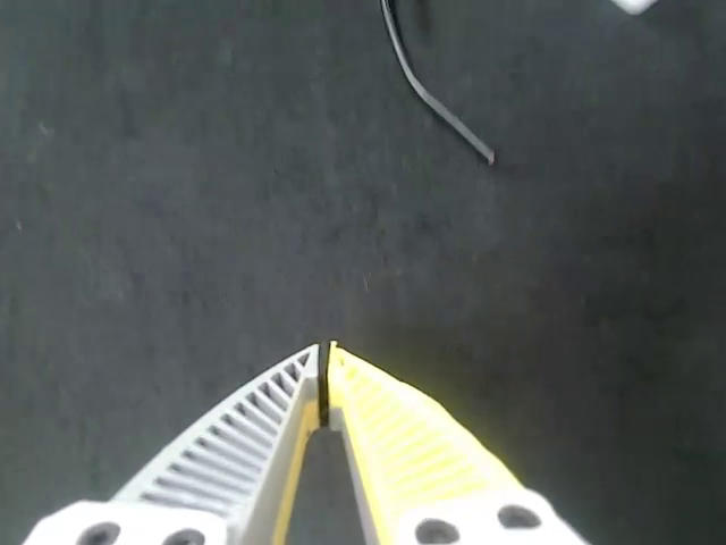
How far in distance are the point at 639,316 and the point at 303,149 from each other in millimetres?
111

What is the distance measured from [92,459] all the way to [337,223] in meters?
0.099

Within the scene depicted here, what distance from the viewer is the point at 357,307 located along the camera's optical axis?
15.2 cm

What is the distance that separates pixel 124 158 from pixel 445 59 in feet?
0.364

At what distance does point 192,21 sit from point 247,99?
0.127 feet

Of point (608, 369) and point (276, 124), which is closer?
point (608, 369)

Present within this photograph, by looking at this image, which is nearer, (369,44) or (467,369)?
(467,369)

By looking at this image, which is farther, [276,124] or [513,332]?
[276,124]

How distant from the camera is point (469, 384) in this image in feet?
0.474

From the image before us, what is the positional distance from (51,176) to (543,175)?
0.160m

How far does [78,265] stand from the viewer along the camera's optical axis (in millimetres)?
165

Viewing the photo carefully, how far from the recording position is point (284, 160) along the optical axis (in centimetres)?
16.6

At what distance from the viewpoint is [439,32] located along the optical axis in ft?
0.564

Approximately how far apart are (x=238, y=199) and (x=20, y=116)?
0.087 meters

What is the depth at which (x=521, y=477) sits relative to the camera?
0.452 feet

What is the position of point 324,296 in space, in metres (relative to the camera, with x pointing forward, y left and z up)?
(0.154, 0.008, -0.009)

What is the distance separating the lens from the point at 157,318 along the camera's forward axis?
0.518 ft

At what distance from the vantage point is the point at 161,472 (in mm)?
82

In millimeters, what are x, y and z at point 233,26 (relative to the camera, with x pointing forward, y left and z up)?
(180, 41, 83)

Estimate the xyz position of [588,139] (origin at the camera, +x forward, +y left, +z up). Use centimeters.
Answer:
(15.8, -7.3, 3.9)

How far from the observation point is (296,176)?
0.164 meters
